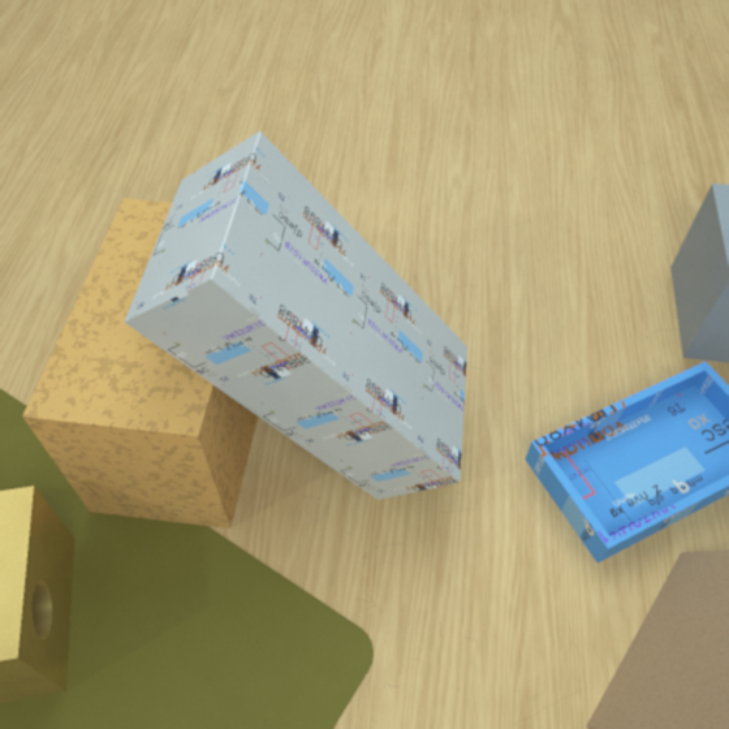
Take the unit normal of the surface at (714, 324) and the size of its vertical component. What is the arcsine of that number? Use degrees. 0
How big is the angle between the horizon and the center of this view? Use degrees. 54
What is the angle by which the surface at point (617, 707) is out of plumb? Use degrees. 29
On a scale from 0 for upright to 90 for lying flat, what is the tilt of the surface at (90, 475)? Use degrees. 0
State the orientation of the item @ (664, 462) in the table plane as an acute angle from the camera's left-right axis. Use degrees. 26
